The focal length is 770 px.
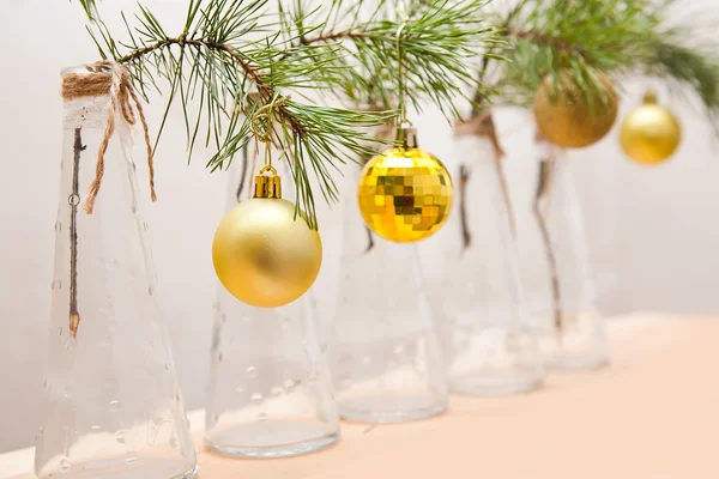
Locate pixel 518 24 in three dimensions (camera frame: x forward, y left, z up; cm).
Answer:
(66, -14, 18)

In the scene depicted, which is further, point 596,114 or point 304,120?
point 596,114

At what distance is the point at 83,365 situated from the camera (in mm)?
402

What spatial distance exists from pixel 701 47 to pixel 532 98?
0.88ft

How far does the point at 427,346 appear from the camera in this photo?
1.86 feet

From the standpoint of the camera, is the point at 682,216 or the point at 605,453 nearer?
the point at 605,453

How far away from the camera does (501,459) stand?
1.52 ft

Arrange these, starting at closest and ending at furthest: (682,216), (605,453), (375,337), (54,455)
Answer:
(54,455)
(605,453)
(375,337)
(682,216)

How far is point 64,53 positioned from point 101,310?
21cm

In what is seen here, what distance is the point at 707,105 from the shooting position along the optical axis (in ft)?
2.66

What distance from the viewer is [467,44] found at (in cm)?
49

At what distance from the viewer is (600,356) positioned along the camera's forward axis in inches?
28.2

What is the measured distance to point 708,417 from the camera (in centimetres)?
54

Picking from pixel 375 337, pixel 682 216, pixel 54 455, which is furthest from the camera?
pixel 682 216

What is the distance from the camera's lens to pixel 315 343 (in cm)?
49

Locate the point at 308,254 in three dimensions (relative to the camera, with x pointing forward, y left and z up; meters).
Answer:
(0.39, 0.03, -0.01)

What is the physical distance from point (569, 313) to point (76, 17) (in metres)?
0.50

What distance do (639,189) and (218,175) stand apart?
2.85ft

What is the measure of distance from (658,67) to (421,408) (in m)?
0.47

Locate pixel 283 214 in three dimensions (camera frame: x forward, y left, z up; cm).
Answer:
(39, 4, 1)

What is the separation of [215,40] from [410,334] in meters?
0.25

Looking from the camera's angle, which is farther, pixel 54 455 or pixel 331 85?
pixel 331 85

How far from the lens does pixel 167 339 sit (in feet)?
1.43
